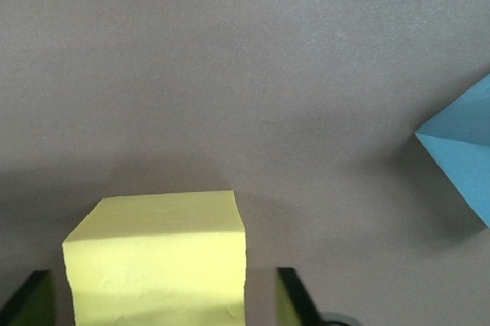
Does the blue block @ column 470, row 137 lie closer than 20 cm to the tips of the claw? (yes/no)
yes
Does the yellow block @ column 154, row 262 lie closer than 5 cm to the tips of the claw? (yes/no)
yes
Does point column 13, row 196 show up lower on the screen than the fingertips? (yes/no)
no
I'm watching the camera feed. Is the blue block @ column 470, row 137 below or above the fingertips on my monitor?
above
